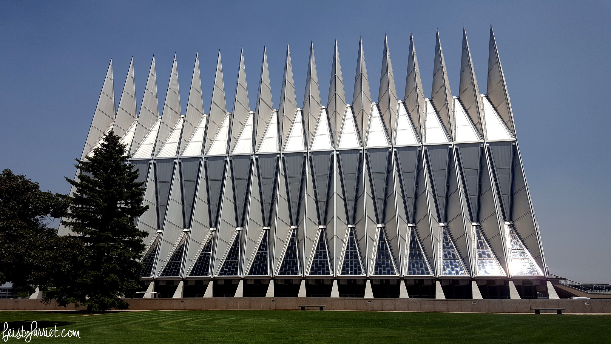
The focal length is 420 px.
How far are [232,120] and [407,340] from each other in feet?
129

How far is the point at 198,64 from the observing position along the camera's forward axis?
5572 cm

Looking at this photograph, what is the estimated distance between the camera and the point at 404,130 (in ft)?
161

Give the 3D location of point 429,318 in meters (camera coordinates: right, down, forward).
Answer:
(7.33, 8.69, 24.66)

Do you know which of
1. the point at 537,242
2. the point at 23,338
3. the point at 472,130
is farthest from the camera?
the point at 472,130

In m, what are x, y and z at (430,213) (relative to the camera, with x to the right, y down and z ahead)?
(13.01, 4.29, 43.25)

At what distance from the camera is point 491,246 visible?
137ft

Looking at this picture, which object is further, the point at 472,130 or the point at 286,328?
the point at 472,130

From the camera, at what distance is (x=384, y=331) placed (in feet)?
63.1

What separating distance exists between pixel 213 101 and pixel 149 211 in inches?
615

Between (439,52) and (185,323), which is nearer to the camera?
(185,323)

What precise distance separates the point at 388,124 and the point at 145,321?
34996 millimetres

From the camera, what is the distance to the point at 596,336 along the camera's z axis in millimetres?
17766

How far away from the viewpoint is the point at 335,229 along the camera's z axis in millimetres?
43906

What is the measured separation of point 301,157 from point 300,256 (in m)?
11.8

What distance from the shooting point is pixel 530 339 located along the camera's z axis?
17016mm

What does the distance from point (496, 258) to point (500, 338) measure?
2584 centimetres

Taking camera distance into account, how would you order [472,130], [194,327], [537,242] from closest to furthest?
[194,327] → [537,242] → [472,130]

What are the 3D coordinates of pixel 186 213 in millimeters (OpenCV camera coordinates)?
(-14050, 4918, 49188)

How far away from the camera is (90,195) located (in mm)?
30812

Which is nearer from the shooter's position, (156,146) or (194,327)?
(194,327)

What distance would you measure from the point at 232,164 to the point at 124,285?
22.3m

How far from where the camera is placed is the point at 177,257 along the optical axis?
4534 centimetres
